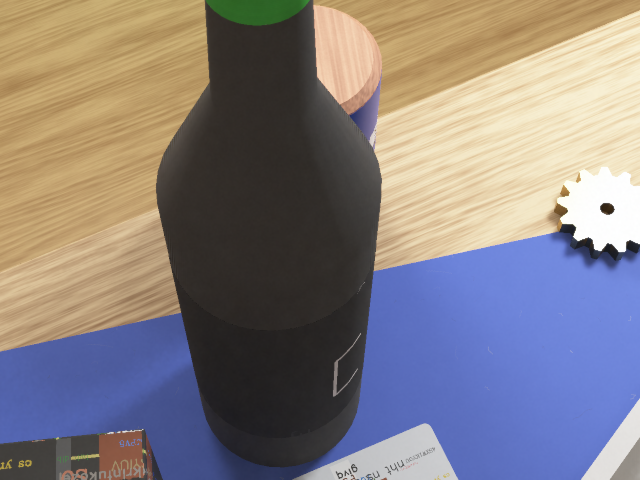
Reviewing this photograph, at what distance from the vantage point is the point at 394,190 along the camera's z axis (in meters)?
0.60

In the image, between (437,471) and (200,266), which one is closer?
(200,266)

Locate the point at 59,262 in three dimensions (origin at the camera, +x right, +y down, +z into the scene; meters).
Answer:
(-0.133, 0.011, 0.575)

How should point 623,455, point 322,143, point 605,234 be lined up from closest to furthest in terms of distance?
point 322,143
point 623,455
point 605,234

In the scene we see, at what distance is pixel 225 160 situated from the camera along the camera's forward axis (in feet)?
1.10

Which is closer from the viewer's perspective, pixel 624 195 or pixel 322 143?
pixel 322 143

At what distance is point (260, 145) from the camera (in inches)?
12.97

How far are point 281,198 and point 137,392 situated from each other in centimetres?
22.9

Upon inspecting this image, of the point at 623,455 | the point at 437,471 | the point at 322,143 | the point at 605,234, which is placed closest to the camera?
the point at 322,143

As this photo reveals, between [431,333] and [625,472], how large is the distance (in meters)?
0.11

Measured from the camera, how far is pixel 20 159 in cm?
142.8

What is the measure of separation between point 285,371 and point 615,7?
1268 mm

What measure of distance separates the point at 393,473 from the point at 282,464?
0.05 metres

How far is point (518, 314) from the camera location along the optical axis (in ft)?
1.84

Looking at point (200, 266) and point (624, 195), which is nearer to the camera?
point (200, 266)

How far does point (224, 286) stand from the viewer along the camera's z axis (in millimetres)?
369

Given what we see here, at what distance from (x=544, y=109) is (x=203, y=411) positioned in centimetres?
25.3

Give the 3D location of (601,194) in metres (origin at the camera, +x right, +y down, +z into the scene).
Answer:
(0.146, -0.024, 0.587)

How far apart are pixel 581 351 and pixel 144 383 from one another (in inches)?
8.40

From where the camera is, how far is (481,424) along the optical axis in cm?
53.4

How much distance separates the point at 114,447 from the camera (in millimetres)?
348

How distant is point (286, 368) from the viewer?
42.2cm

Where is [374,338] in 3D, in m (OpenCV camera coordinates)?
(0.027, 0.048, 0.555)
